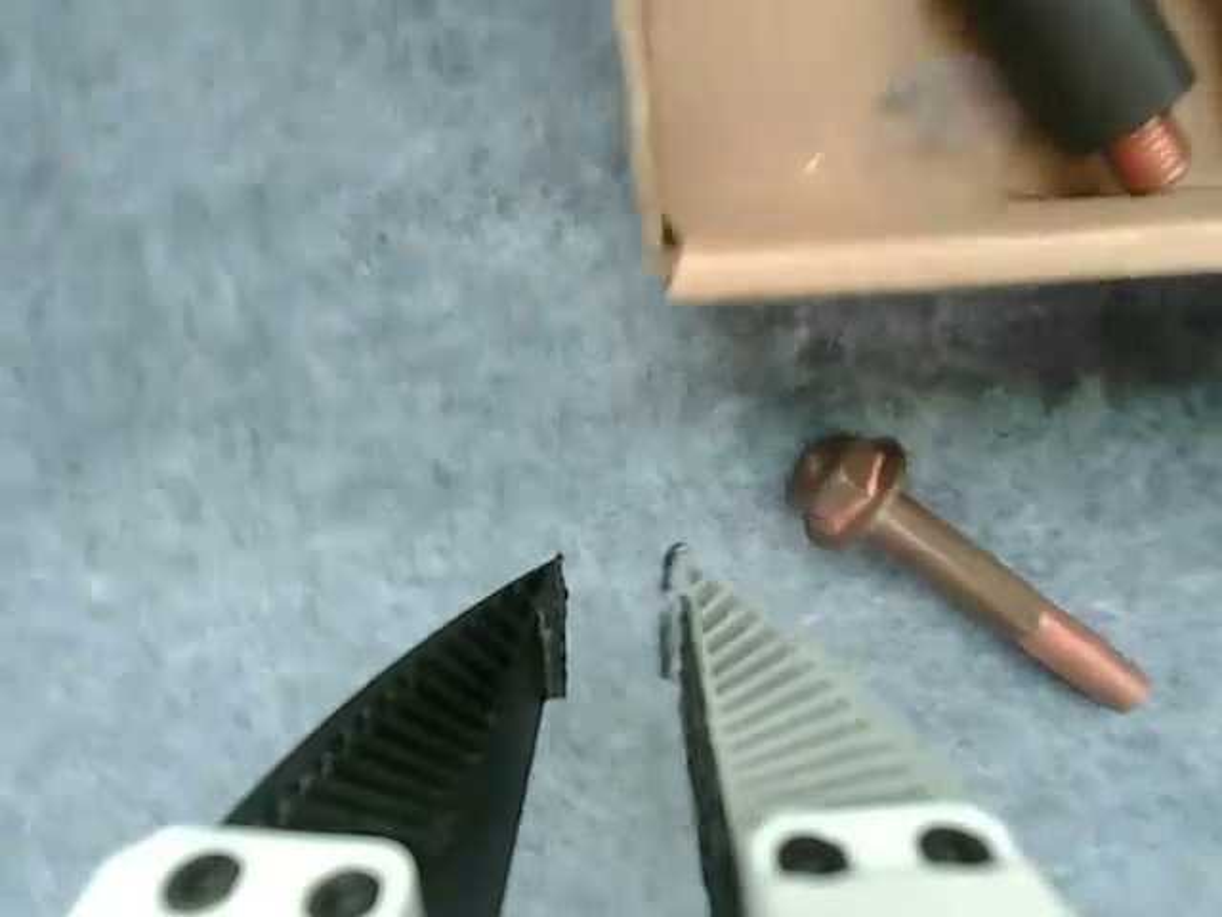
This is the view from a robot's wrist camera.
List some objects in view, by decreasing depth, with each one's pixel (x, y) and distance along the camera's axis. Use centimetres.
1. copper bolt: [846, 488]; 13.6 cm
2. cardboard box: [781, 148]; 12.9 cm
3. copper bolt: [1156, 155]; 11.6 cm
4. black cylindrical part: [1091, 73]; 10.9 cm

